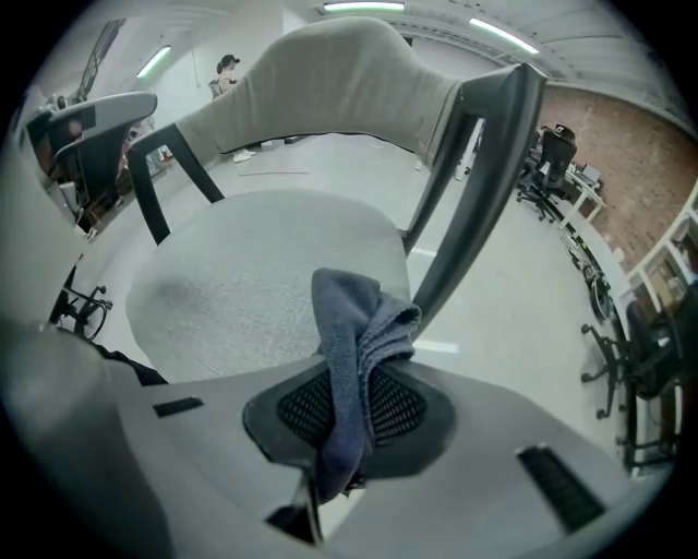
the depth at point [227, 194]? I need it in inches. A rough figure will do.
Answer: Roughly 49 inches from the viewpoint.
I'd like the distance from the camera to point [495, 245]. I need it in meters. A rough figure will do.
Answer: I'd say 0.93 meters.
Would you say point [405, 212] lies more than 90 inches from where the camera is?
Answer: no
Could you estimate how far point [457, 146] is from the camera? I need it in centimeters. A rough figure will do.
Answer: Roughly 12 centimeters.
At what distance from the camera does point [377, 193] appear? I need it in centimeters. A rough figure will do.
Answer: Approximately 120 centimeters.
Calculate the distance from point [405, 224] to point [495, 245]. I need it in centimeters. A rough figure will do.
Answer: About 69 centimeters, straight-line.
